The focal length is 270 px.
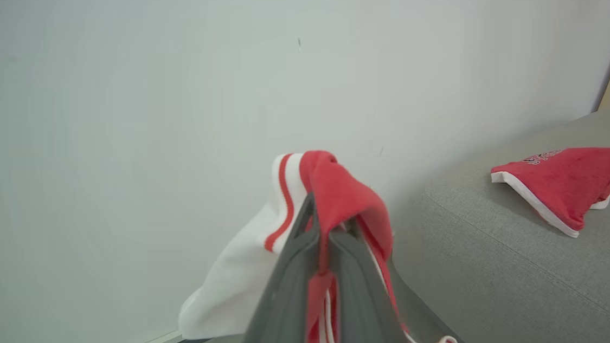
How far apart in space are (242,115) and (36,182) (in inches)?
11.55

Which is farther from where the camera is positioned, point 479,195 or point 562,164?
point 479,195

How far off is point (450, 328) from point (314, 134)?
0.457m

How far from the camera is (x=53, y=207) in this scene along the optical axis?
0.375m

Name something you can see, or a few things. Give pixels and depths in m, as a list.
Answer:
- seat [516,276]: 0.350 m
- lettered garment [565,179]: 0.362 m

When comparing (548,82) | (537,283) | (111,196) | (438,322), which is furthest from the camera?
(548,82)

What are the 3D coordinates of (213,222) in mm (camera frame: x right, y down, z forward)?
(-168, 96, 493)

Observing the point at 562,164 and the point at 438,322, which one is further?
the point at 438,322

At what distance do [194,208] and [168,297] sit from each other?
0.652 feet

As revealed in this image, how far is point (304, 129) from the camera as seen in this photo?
0.506 metres

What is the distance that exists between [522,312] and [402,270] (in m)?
0.242

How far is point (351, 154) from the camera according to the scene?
0.576 meters

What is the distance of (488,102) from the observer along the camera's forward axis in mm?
725

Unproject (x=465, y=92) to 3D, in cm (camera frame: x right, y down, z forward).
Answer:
(41.9, -20.8, 66.6)

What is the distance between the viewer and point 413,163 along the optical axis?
685 millimetres

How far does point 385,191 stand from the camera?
67.1 cm

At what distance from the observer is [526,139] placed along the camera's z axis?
2.156 ft

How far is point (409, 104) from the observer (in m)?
0.597
